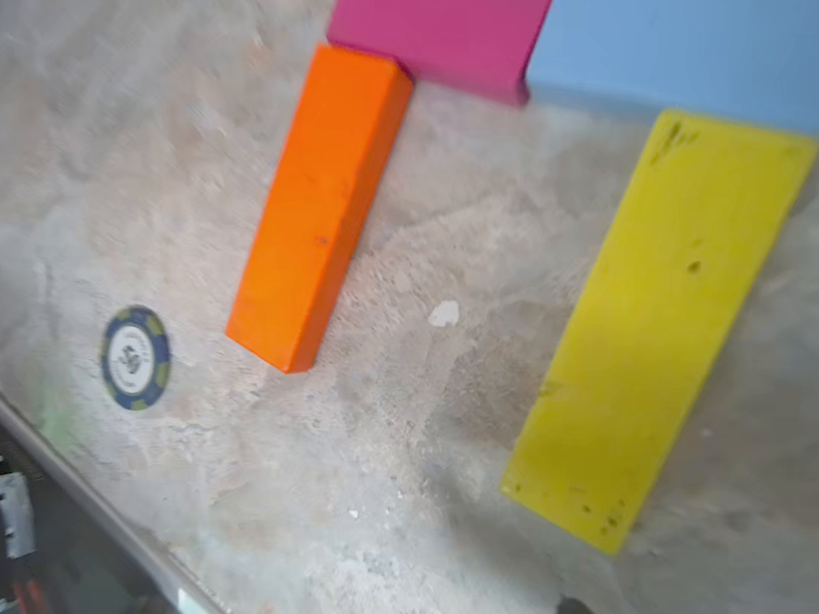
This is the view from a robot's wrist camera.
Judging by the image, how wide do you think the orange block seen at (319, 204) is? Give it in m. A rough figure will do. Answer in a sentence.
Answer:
In reality, the orange block seen at (319, 204) is 0.03 metres wide.
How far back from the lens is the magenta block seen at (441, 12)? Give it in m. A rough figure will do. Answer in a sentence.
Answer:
The magenta block seen at (441, 12) sits 0.13 metres from the camera.
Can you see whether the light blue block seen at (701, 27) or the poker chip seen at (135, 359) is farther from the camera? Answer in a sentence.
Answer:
Between the light blue block seen at (701, 27) and the poker chip seen at (135, 359), the more distant from the lens is the poker chip.
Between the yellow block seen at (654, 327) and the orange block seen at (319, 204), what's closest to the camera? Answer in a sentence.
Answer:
Depth-wise, of the yellow block seen at (654, 327) and the orange block seen at (319, 204), the nearer is the yellow block.
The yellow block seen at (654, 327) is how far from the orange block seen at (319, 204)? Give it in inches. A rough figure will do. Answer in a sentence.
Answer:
A straight line from the orange block seen at (319, 204) to the yellow block seen at (654, 327) would be 4 inches long.
